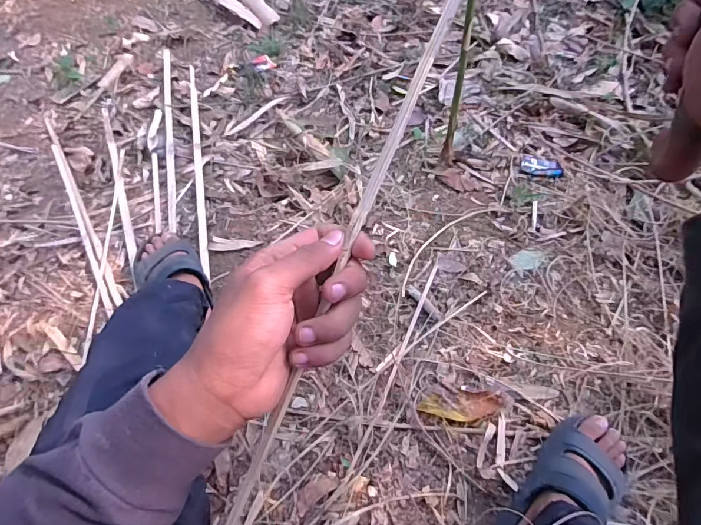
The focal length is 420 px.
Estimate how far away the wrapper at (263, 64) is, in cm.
122.1
